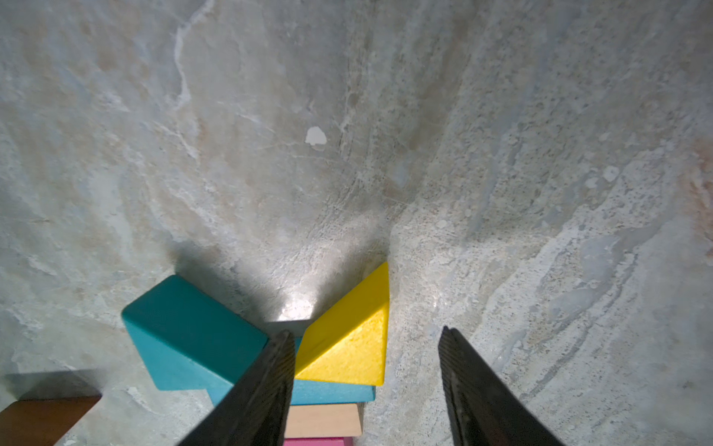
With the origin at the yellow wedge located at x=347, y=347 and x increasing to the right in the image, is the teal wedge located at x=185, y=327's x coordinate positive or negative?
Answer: negative
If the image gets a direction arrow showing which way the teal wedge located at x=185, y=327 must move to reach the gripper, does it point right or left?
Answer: right
